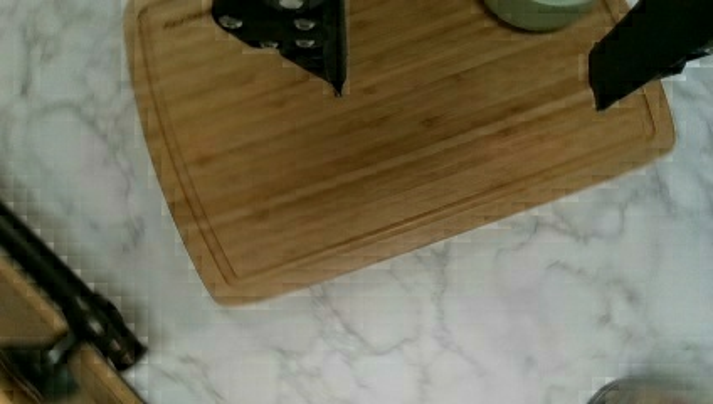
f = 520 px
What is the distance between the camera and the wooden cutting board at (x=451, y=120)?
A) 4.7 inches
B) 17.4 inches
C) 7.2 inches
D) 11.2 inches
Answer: B
